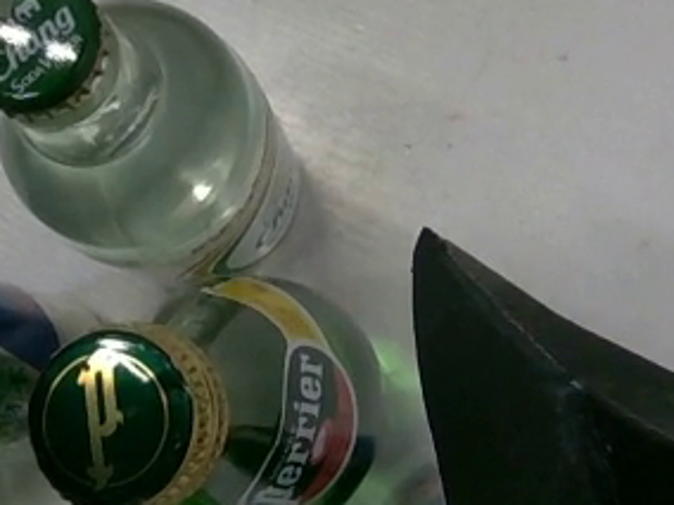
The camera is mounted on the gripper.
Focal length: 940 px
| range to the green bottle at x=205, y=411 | 13.8 cm |
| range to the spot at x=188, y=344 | 14.2 cm |
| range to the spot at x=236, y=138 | 22.0 cm |
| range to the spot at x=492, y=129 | 32.1 cm |
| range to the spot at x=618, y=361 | 9.8 cm |
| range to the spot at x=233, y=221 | 23.4 cm |
